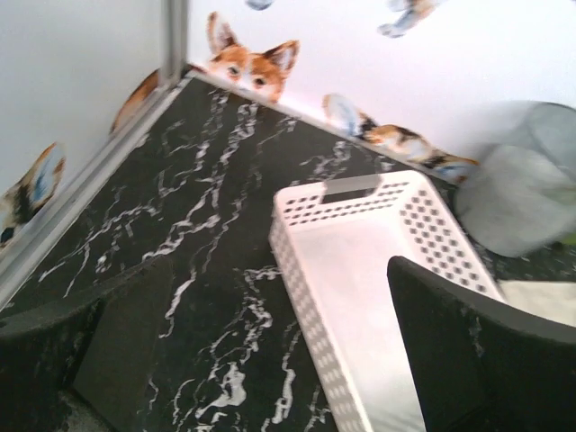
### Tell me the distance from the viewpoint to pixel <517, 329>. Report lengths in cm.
Approximately 7.2 centimeters.

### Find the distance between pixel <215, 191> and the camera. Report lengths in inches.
Approximately 18.4 inches.

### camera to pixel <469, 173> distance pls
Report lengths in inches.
Approximately 23.9 inches.

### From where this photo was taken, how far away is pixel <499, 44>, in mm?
Approximately 446 millimeters.

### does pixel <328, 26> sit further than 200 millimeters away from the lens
Yes.

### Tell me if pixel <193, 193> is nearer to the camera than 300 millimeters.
No.

